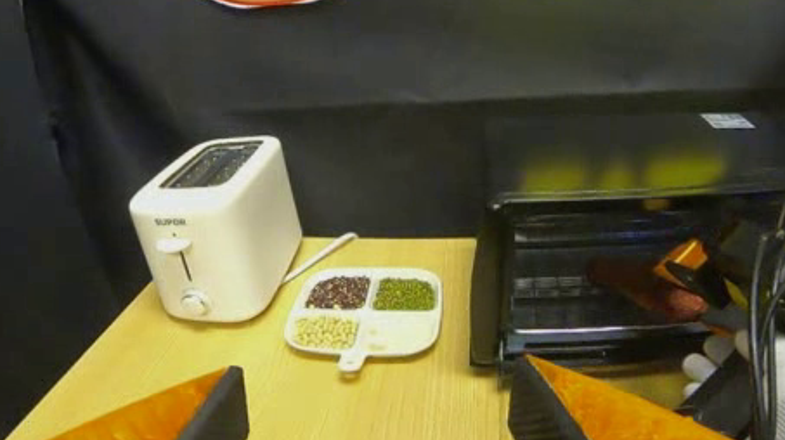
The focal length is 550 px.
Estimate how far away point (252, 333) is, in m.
0.522
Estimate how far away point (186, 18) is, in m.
0.693
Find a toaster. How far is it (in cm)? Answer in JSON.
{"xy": [215, 205], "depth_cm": 49.3}
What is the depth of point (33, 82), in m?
0.658
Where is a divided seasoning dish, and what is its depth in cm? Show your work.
Location: (368, 309)
Endpoints: (288, 319), (439, 319)
Apparent size = 439 - 288 = 151 px
Actual size: about 15.0 cm
Depth = focal length * actual size / apparent size = 550 * 15.0 / 151 = 54.6 cm
